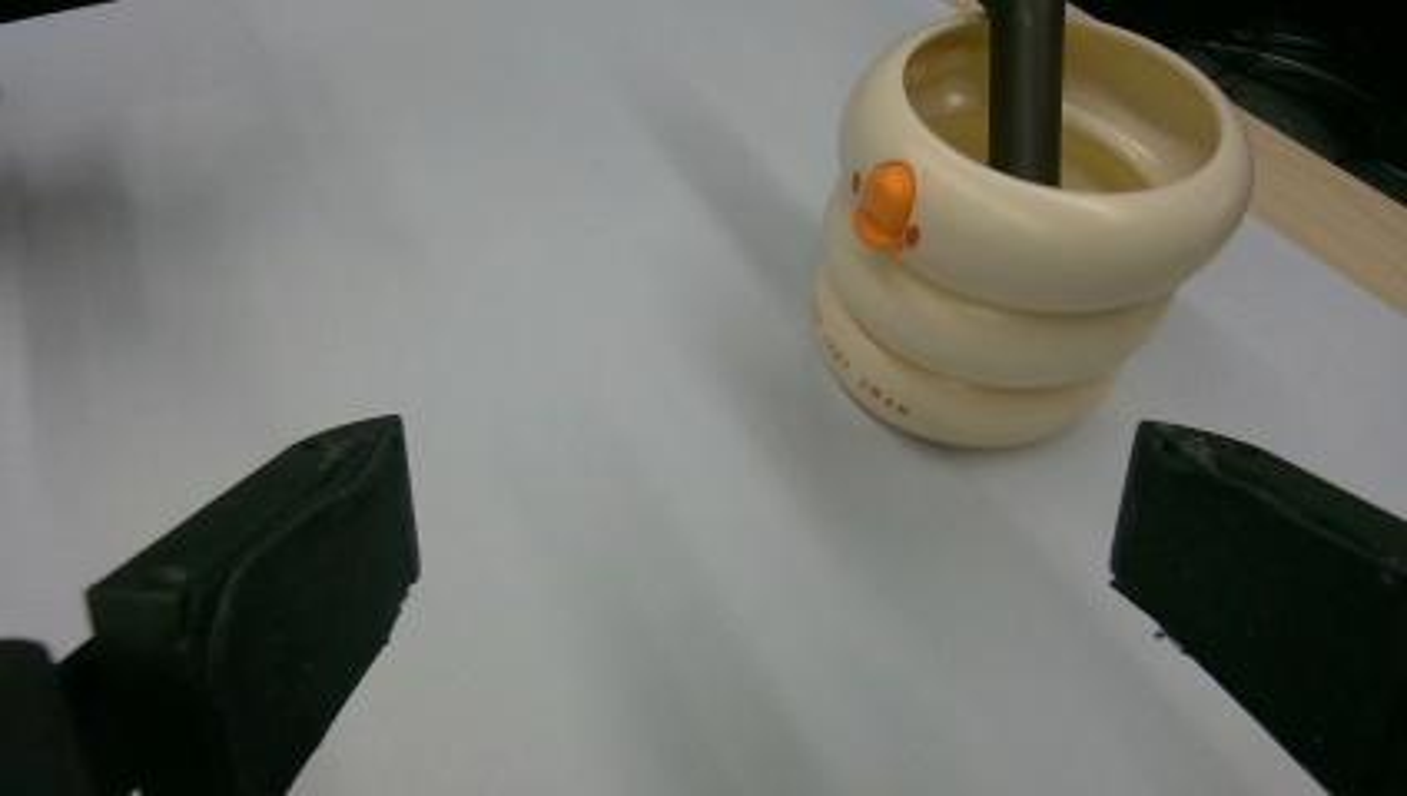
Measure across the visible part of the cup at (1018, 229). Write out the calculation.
Real span: about 10.0 cm
Edge pixels: (851, 95), (1148, 334)
Span in the image = sqrt((1148 - 851)^2 + (334 - 95)^2) = 381 px
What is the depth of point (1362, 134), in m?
1.334
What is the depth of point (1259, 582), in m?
0.070
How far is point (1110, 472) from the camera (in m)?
0.228
